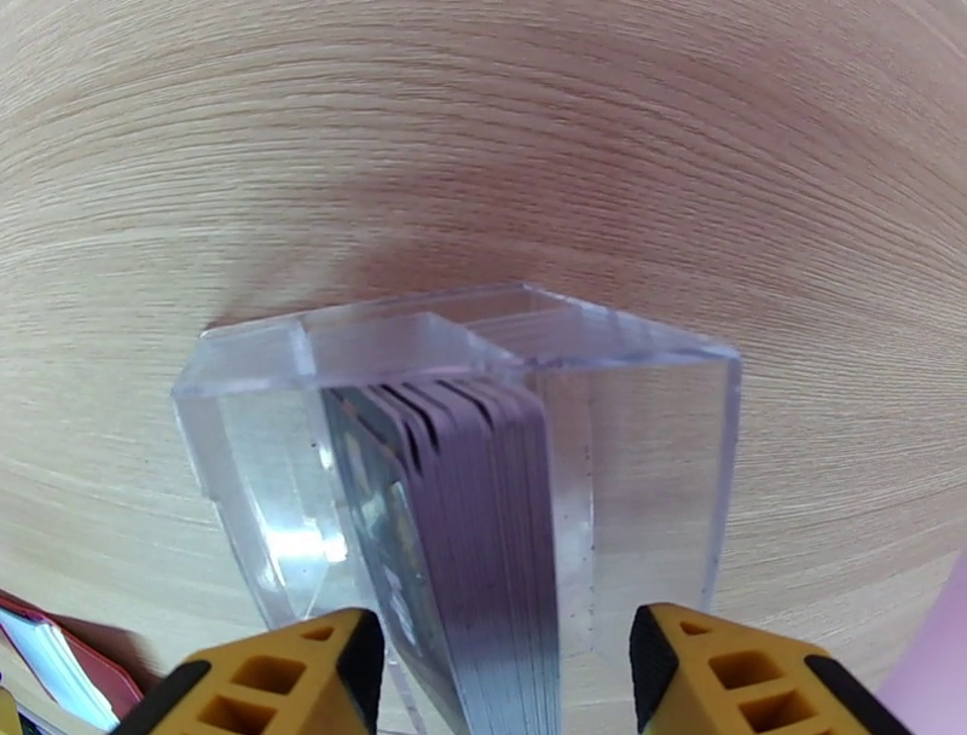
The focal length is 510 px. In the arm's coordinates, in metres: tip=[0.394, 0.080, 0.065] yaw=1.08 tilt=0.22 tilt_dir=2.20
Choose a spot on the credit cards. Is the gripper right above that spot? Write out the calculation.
Credit cards: at (484, 508)
Spot straight below the gripper: (512, 632)
Gap right in the picture ≈ -0.005 m
Gap up in the picture ≈ 0.033 m
Picture right, in the arm's axes = (cos(yaw), sin(yaw)) = (cos(1.08), sin(1.08)) = (0.471, 0.882)
Picture up, in the arm's axes = (-sin(yaw), cos(yaw)) = (-0.882, 0.471)
Move = gap right * picture right + gap up * picture up = -0.005 * (0.471, 0.882) + 0.033 * (-0.882, 0.471) = (-0.031, 0.011) m
Goal = tip + move = (0.394, 0.080) + (-0.031, 0.011) = (0.363, 0.091) m
Length of the move = sqrt((-0.031)^2 + 0.011^2) = 0.033 m
Lined up (within 0.02 m)? 0.033 >= 0.02, so no
